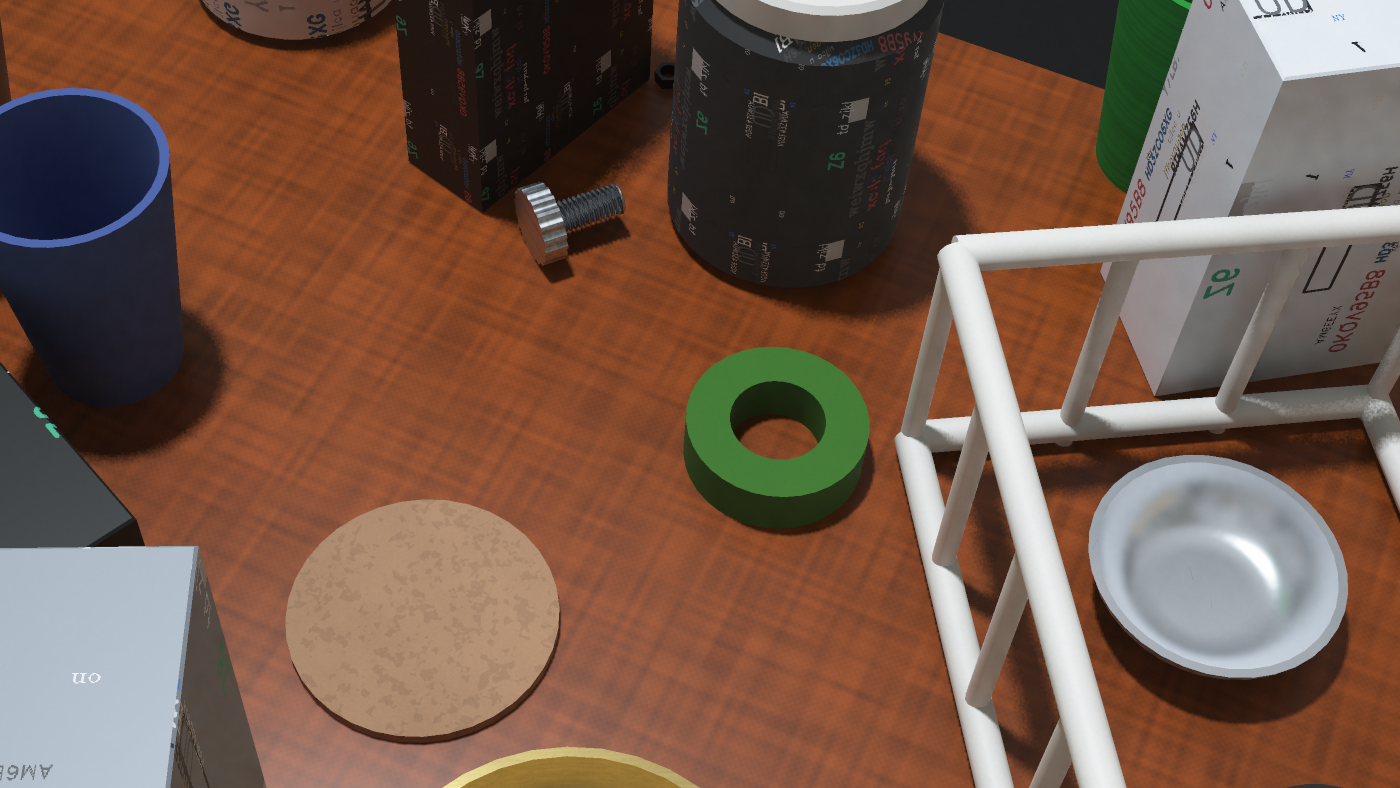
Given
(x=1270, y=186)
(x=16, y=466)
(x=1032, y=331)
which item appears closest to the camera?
(x=16, y=466)

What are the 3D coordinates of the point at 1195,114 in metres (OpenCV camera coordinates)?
(0.158, -0.089, 0.629)

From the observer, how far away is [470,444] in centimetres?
66.6

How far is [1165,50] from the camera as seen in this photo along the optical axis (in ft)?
2.239

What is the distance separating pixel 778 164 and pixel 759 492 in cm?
11.0

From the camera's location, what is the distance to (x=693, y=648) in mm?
625

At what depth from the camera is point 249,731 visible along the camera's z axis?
49.9cm

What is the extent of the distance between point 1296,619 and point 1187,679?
4.1cm

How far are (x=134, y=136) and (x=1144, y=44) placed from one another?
342mm

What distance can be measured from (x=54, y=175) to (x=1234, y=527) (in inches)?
15.90

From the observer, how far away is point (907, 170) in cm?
69.7

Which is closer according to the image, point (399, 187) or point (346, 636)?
point (346, 636)

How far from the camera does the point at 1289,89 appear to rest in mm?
573

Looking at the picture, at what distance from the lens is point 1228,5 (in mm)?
596

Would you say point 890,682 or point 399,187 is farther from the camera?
point 399,187

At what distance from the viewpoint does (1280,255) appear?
616 mm

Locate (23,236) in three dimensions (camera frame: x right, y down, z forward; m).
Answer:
(-0.221, -0.051, 0.647)

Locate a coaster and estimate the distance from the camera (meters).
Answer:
[422,620], 0.621 meters
